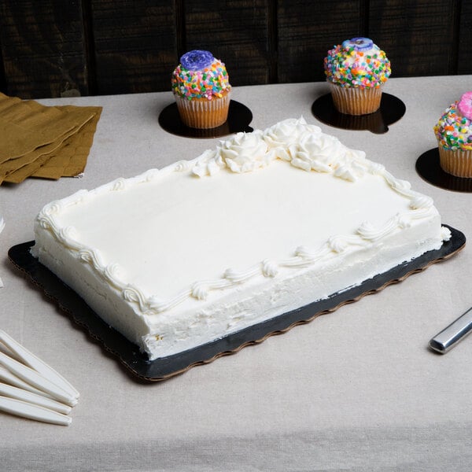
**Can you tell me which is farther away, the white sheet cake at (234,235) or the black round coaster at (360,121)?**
The black round coaster is deeper.

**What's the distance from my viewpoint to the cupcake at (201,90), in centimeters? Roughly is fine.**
It's roughly 130 centimeters from the lens.

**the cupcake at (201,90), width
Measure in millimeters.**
Looks like 56 millimeters.

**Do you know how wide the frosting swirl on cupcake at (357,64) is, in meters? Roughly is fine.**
0.07 meters, roughly.

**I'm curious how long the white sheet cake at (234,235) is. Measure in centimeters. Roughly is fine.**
Maybe 32 centimeters.

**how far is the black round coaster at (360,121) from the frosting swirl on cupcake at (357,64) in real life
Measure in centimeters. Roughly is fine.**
~7 centimeters

